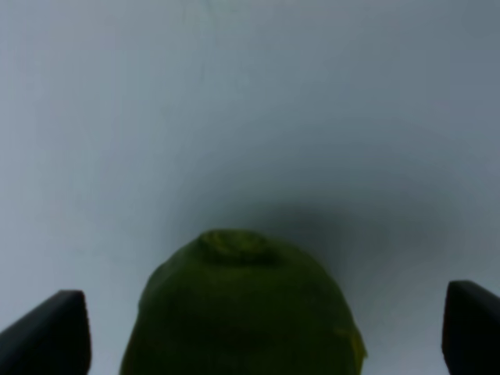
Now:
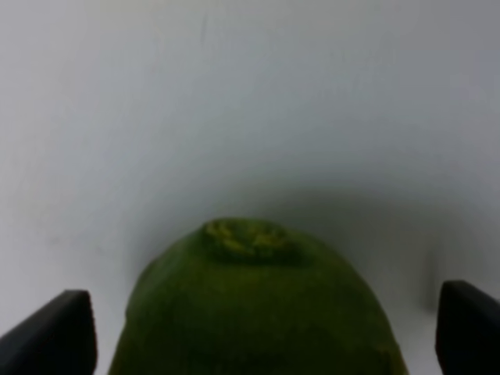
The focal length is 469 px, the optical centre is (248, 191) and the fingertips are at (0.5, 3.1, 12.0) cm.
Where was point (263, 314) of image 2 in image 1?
[245, 304]
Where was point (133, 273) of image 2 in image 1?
[147, 273]
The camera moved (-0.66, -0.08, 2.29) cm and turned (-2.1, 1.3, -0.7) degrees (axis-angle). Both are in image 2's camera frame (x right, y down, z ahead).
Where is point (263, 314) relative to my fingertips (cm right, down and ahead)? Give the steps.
Match in image 1: (245, 304)
Lens distortion: small
With the camera's turn undone = (245, 304) rotated by (2.1, -1.3, 0.7) degrees = (233, 286)
Shift in x = 233 - 263 = -30 px
Pixels from centre = 233 - 248 = -15 px
Depth = (focal length * move right - pixels from centre * move ahead) / shift = (469 * (-0.66) - (-15) * 2.29) / (-30) = (-309.54 - (-34.35)) / (-30) = -275.19 / (-30) = 9.2 cm
Right of the camera = (x - centre x) * depth / focal length = (263 - 248) * 9.2 / 469 = 0.3 cm
Down from the camera = (y - centre y) * depth / focal length = (314 - 191) * 9.2 / 469 = 2.4 cm
From the fingertips = (right, down, depth) - fingertips = (0.3, 2.4, 9.2) - (0.5, 3.1, 12.0) = (-0.2, -0.7, -2.8) cm
Would closing now pinch that exact spot? maybe
